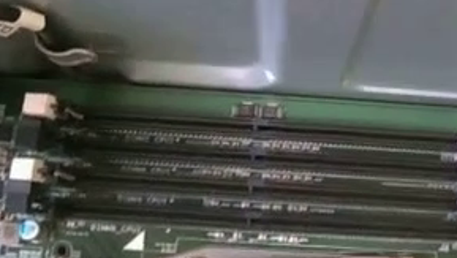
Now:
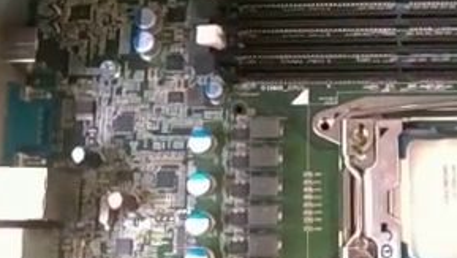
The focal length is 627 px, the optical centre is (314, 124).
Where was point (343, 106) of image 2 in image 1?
[182, 256]
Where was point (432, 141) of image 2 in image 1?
out of view
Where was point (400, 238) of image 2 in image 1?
out of view
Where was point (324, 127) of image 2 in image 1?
out of view
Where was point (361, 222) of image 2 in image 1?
out of view
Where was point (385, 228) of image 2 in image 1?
out of view
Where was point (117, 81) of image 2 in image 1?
out of view
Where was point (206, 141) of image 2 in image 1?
out of view
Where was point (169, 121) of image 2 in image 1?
out of view
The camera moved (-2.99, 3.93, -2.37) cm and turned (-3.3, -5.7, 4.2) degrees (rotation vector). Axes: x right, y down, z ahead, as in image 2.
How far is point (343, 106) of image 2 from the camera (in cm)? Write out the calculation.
In image 1: (182, 256)
Lens distortion: small
Without the rotation = (182, 256) rotated by (3.3, 5.7, -4.2) degrees = (255, 224)
Shift in y = 224 - 106 = 118 px
Pixels from centre = 224 - 124 = 100 px
Depth = (focal length · move down - pixels from centre · move ahead) / shift = (627 · 3.93 - 100 · (-2.37)) / 118 = (2464.11 - (-237)) / 118 = 2701.11 / 118 = 22.9 cm
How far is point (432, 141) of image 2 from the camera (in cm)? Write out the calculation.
In image 1: out of view, so can't triangulate
Estimated depth ≈ 22.0 cm
